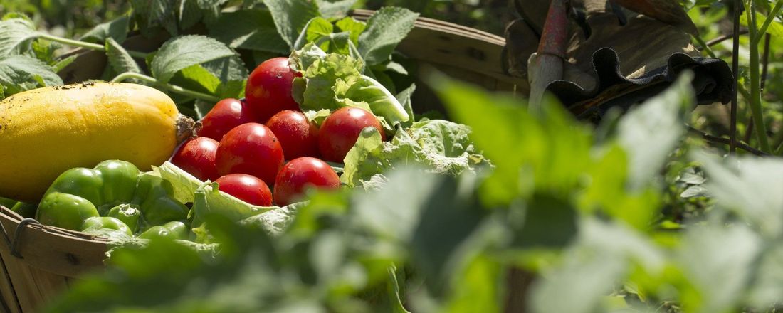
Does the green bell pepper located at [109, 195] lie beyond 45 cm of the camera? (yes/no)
yes
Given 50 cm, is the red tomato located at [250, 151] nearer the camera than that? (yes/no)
no
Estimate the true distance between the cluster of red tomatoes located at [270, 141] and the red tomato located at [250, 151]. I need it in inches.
0.8 in
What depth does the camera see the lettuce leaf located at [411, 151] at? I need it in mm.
Close to 907 mm.
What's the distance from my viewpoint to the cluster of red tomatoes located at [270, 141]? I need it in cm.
Approximately 95.2 cm.
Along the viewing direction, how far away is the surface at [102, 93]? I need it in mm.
Its depth is about 941 mm.
